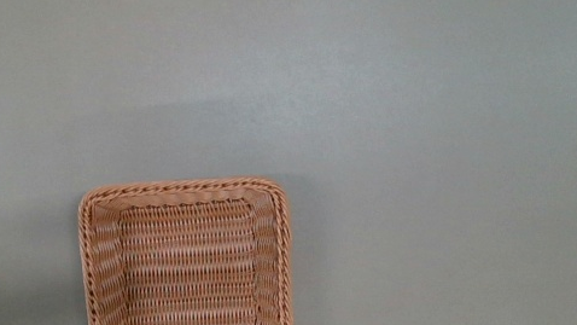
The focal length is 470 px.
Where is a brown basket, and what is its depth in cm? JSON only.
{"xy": [185, 259], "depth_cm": 60.8}
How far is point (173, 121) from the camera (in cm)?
58.7
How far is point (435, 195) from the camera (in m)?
0.602
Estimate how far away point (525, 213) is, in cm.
60.6
